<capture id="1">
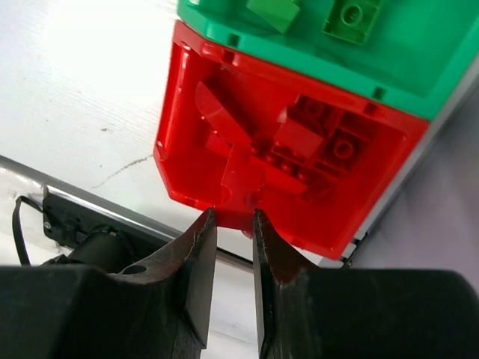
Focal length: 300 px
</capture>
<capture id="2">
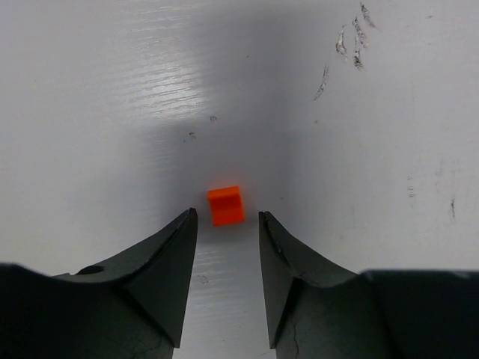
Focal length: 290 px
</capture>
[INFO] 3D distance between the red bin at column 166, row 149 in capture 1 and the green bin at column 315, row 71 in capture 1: 14.5 cm
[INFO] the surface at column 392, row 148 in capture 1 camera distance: 18.3 cm
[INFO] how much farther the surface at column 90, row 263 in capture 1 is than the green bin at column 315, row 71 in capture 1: 13.9 cm
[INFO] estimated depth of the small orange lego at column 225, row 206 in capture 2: 14.9 cm
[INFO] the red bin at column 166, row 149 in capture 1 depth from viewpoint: 25.6 cm
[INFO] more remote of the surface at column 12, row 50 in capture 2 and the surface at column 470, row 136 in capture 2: The surface at column 470, row 136 in capture 2
